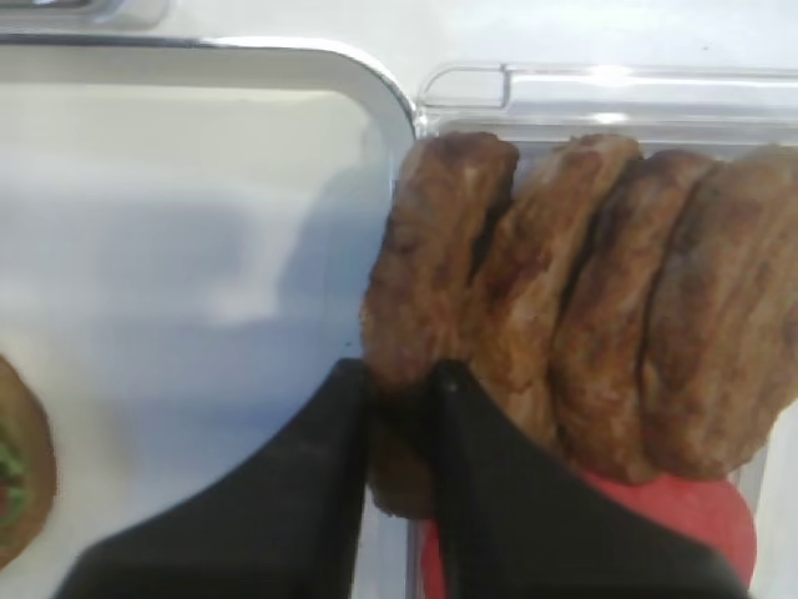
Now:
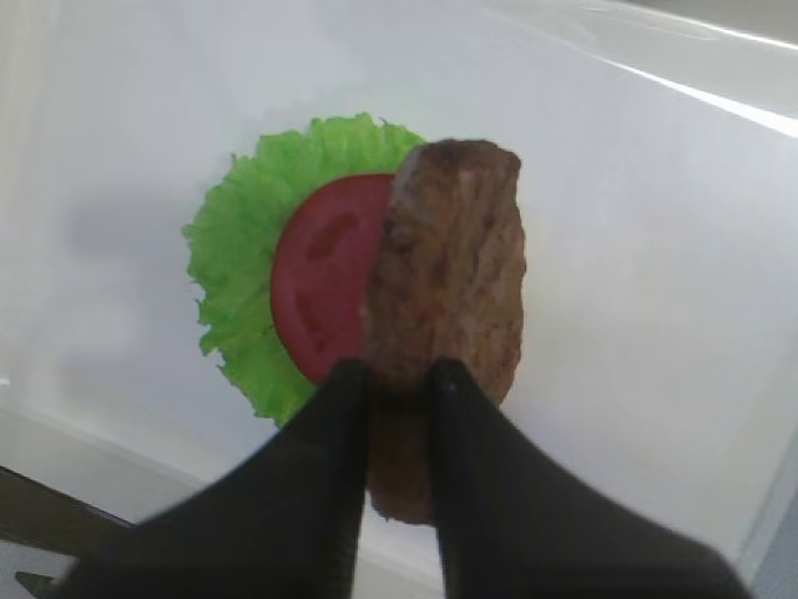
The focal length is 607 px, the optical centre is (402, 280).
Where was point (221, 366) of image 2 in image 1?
out of view
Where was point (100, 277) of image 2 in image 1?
out of view
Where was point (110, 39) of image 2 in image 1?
out of view
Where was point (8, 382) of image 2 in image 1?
out of view
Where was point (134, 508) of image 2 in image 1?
out of view
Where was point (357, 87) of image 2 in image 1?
out of view
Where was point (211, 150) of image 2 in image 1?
out of view
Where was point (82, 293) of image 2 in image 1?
out of view
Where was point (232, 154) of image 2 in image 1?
out of view
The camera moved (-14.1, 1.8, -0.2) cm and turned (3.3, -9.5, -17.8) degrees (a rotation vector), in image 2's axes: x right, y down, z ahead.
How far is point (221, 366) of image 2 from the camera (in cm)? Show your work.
Match in image 1: out of view, so can't triangulate
Depth ≈ 24.0 cm
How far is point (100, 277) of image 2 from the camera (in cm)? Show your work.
Match in image 1: out of view, so can't triangulate
Depth ≈ 26.1 cm
